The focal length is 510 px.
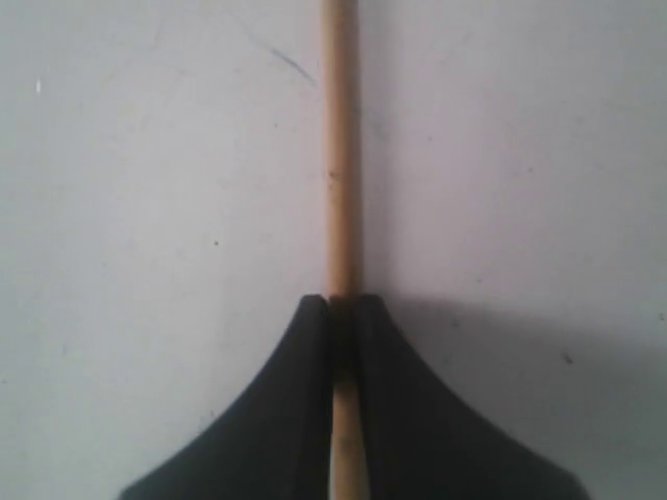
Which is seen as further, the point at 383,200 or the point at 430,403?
the point at 383,200

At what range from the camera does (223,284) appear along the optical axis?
13.1 centimetres

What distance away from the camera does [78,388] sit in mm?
136

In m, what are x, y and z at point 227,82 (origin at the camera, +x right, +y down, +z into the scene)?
(-0.026, -0.036, 0.129)

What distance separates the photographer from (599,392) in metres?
0.13

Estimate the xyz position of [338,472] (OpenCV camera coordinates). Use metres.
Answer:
(0.001, 0.059, 0.124)

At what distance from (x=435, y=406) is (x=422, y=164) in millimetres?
62

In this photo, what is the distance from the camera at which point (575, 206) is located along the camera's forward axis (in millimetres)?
124

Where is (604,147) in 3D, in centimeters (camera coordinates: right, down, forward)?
(6.4, -1.9, 12.3)

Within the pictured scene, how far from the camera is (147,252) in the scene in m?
0.13

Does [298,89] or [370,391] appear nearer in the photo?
[370,391]

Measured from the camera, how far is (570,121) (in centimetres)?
12.3

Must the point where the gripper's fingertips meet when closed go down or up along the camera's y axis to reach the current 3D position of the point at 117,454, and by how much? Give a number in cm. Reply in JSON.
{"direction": "down", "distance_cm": 2.8}

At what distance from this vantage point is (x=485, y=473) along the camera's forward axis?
0.216 ft

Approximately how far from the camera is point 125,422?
0.14 meters

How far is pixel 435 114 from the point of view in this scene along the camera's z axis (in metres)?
0.12

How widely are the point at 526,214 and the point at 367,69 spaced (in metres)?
0.05

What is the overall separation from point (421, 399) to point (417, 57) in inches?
3.14

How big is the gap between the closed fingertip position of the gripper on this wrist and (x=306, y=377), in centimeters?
2.7

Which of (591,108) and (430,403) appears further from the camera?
(591,108)

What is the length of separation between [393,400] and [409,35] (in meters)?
0.09

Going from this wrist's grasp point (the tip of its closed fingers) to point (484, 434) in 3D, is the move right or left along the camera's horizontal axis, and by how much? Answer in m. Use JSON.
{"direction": "right", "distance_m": 0.023}

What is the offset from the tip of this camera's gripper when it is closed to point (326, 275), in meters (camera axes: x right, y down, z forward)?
(-0.001, -0.020, 0.008)

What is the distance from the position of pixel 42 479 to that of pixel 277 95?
0.12m

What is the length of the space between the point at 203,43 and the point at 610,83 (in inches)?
3.86
